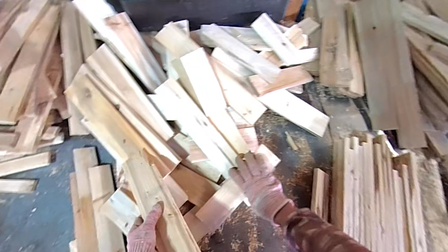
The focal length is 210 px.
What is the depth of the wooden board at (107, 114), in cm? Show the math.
Edges: (80, 67), (156, 155)
Real span ≈ 34.3 cm
Span in the image = √((156 - 80)² + (155 - 67)²) = 116 px
Depth = focal length × real span / span in the image = 210 × 34.3 / 116 = 62.1 cm
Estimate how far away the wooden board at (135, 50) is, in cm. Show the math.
Edges: (113, 15), (158, 86)
Real span ≈ 26.9 cm
Span in the image = √((158 - 113)² + (86 - 15)²) = 84 px
Depth = focal length × real span / span in the image = 210 × 26.9 / 84 = 67.2 cm
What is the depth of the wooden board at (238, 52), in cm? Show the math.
Edges: (200, 25), (277, 76)
Real span ≈ 28.8 cm
Span in the image = √((277 - 200)² + (76 - 25)²) = 92 px
Depth = focal length × real span / span in the image = 210 × 28.8 / 92 = 65.7 cm
